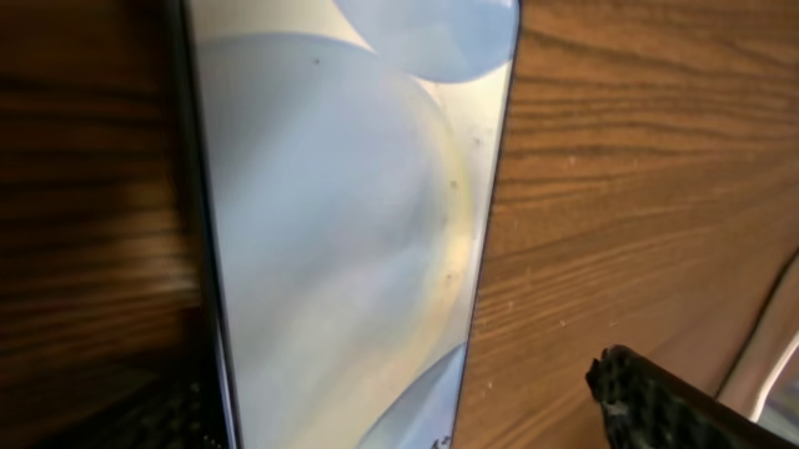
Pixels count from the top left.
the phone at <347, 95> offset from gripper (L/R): 0.010 meters left
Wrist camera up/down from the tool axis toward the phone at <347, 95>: up
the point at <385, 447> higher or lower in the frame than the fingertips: lower
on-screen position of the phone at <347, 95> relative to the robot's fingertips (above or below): above
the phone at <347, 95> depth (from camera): 0.081 meters
